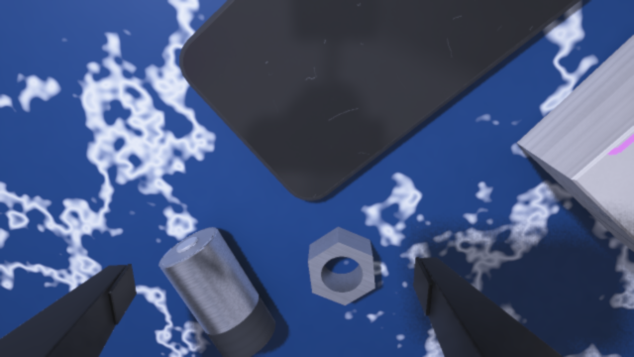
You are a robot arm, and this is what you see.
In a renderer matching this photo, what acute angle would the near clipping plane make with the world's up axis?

69°.

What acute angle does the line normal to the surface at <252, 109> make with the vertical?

0°.

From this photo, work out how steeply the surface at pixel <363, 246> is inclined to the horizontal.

89°.

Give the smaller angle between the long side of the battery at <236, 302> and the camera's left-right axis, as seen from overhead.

64°.

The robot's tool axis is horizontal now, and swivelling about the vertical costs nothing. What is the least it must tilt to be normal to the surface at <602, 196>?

89°.

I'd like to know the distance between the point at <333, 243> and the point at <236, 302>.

4.5 cm.

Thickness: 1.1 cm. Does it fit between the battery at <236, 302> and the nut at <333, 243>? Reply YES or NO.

YES.

